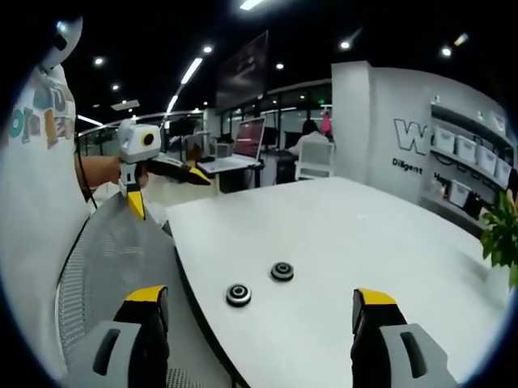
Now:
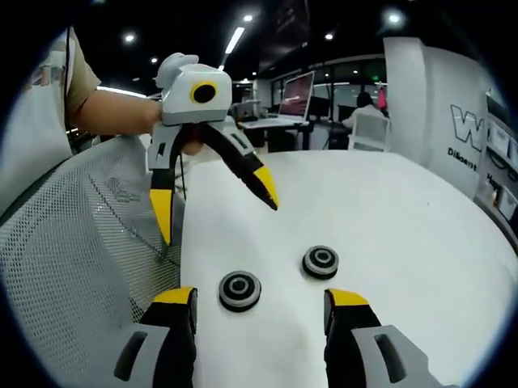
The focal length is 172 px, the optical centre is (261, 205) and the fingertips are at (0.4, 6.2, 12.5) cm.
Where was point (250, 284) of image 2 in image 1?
[245, 289]
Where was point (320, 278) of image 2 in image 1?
[284, 280]
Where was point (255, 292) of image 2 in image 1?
[248, 293]
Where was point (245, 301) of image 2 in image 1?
[243, 299]
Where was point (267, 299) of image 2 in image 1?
[256, 298]
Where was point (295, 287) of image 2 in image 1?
[270, 288]
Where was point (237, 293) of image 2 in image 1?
[238, 294]
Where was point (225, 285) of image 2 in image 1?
[230, 291]
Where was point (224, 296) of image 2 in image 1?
[230, 297]
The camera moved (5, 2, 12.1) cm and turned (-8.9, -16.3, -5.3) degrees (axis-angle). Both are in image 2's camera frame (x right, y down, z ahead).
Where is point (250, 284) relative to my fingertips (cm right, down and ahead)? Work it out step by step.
Match in image 1: (245, 289)
Lens distortion: too large to triangulate
Estimated depth ≈ 15.5 cm
Right of the camera ≈ -1.0 cm
Down from the camera ≈ 7.8 cm
From the fingertips = (right, down, depth) - fingertips = (-1.0, 7.8, 15.5) - (0.4, 6.2, 12.5) = (-1.4, 1.6, 3.0) cm
Between the fingers? no
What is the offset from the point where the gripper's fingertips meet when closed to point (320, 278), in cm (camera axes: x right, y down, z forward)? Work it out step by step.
Match in image 1: (284, 280)
Lens distortion: too large to triangulate
Estimated depth ≈ 17.2 cm
Right of the camera ≈ 6.6 cm
Down from the camera ≈ 8.2 cm
From the fingertips = (right, down, depth) - fingertips = (6.6, 8.2, 17.2) - (0.4, 6.2, 12.5) = (6.2, 2.0, 4.7) cm
Between the fingers? no
